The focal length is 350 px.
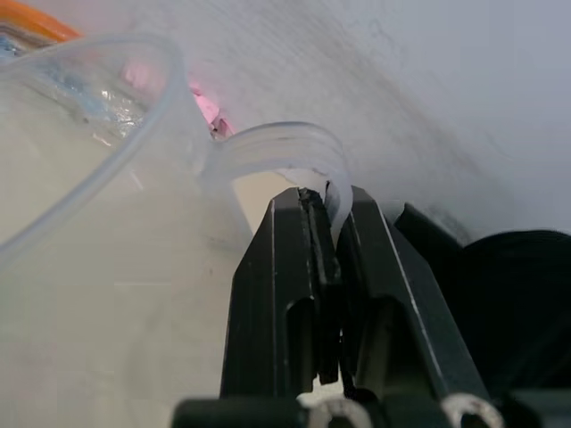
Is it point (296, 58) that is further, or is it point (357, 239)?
point (296, 58)

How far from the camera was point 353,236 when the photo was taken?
0.210 feet

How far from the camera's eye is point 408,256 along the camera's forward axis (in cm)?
6.3

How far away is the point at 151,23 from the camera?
0.486 meters

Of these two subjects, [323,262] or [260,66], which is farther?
[260,66]

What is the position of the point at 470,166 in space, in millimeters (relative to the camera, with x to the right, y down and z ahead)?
(361, -88, 675)

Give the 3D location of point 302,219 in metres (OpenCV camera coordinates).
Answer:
(0.003, 0.002, 0.068)

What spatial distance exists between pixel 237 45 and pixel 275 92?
0.090 metres

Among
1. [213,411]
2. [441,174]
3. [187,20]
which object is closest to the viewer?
[213,411]

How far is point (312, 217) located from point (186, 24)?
1.707ft

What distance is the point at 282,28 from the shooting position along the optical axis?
0.511 metres

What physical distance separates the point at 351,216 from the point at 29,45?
482 millimetres

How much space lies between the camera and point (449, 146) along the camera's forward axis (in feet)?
2.122

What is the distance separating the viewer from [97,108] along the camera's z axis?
34.7cm

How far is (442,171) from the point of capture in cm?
68.4

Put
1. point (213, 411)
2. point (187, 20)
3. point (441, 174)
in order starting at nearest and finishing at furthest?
1. point (213, 411)
2. point (187, 20)
3. point (441, 174)

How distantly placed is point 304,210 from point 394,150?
0.619 m

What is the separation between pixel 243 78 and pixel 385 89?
23.5 centimetres

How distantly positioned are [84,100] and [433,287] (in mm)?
385

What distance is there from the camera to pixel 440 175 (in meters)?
0.689

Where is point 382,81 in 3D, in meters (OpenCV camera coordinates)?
(0.159, -0.212, 0.568)

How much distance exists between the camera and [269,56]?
1.745 feet
